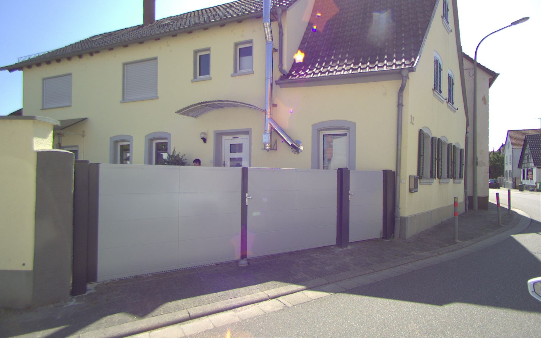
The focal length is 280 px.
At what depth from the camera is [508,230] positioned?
7.68 metres

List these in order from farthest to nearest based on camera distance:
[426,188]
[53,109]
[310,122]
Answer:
[53,109]
[426,188]
[310,122]

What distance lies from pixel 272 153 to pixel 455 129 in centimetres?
816

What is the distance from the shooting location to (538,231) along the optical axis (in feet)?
24.8

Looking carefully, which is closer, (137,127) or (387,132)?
(387,132)

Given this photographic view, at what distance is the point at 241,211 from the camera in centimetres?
473

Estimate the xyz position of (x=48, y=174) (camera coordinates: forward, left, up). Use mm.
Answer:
(3212, 2597, -35)

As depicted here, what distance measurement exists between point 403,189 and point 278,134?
3565 mm

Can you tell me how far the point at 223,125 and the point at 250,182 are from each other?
4.14 meters

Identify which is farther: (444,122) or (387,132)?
(444,122)

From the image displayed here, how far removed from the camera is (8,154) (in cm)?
314

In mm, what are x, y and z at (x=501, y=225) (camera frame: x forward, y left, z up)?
(8380, -6925, -1583)

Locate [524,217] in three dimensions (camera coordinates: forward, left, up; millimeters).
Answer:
(10104, -9163, -1628)

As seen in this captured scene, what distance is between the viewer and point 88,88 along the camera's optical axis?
10.6 m

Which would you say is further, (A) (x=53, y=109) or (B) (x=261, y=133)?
(A) (x=53, y=109)

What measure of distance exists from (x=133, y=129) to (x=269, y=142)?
5.26 m

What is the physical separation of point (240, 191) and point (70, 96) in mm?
10237

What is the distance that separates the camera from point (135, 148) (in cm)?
974

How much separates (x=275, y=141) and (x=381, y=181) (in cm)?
301

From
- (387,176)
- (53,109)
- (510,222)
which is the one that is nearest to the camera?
(387,176)

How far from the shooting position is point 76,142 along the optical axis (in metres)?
10.8

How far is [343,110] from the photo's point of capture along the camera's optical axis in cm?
717

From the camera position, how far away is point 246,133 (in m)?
8.37
